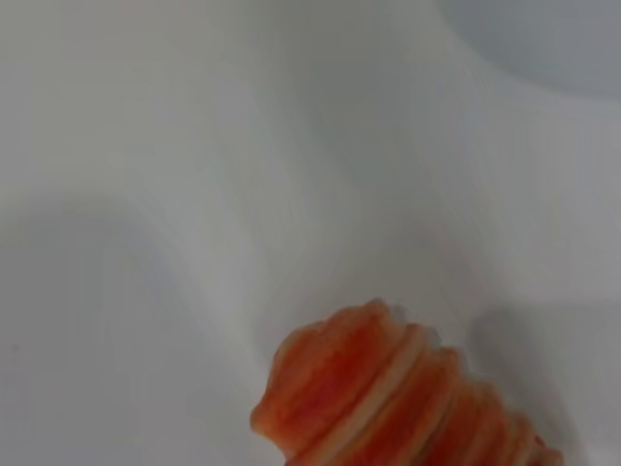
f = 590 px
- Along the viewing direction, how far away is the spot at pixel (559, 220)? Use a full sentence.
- In camera coordinates, the spot at pixel (559, 220) has a depth of 22.3cm.
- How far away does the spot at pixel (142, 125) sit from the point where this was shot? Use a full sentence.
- From where the picture was taken, the spot at pixel (142, 125) is about 21.7cm away.
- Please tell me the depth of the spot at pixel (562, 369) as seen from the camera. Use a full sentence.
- In camera coordinates, the spot at pixel (562, 369) has a depth of 21.2cm.
